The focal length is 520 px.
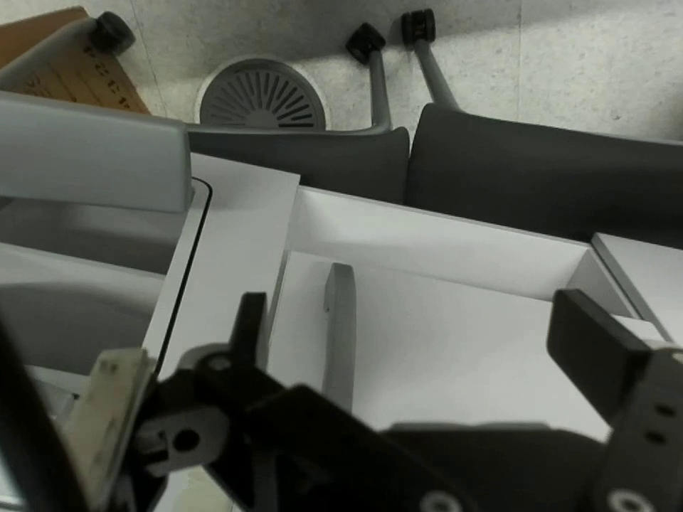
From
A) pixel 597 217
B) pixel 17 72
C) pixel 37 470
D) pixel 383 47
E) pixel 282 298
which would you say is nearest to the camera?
pixel 37 470

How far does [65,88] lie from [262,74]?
321mm

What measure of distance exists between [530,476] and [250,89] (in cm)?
92.2

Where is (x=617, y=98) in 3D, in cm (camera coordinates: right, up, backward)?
(47.2, 27.1, -92.0)

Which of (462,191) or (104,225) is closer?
(104,225)

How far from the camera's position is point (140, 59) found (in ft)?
3.012

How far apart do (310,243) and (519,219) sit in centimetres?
18.7

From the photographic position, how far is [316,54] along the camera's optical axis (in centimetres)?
89.9

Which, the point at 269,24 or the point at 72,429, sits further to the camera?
the point at 269,24

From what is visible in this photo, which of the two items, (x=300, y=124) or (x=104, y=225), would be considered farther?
(x=300, y=124)

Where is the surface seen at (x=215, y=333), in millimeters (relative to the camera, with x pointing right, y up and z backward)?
(-65, -40, -268)

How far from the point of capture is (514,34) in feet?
2.852

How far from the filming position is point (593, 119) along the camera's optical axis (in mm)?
941

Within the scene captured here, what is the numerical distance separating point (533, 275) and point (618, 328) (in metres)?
0.326

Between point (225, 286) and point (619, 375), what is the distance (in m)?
0.220

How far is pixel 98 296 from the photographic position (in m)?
0.294

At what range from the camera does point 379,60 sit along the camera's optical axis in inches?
31.15

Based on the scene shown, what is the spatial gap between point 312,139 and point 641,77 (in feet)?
2.323

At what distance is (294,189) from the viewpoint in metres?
0.412

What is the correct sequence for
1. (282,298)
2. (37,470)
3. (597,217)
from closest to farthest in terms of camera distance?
1. (37,470)
2. (282,298)
3. (597,217)

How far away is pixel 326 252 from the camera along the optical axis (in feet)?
1.465

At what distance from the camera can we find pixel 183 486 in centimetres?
19.0

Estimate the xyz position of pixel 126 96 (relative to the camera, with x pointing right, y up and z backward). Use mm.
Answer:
(-378, 281, -904)
